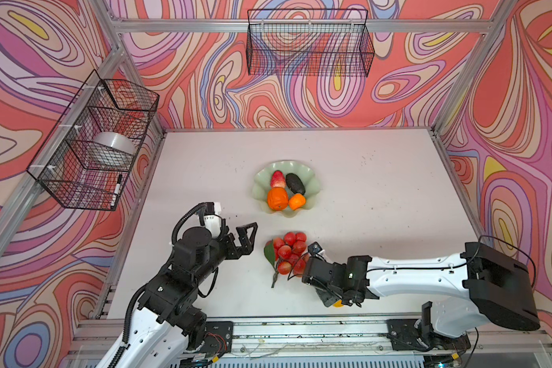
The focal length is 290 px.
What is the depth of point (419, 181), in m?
1.060
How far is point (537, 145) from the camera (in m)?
0.769
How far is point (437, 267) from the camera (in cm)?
48.7
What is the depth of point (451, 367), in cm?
70.6
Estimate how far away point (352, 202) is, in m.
1.015
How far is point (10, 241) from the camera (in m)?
0.552
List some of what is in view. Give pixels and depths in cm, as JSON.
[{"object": "green circuit board", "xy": [188, 364], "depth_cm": 71.5}, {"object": "silver tape roll", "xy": [109, 144], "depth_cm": 75.7}]
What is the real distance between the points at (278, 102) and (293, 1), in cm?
38.6
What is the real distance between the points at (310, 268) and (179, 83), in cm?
84.3
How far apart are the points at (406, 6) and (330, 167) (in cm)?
58.5
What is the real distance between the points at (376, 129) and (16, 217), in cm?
120.3
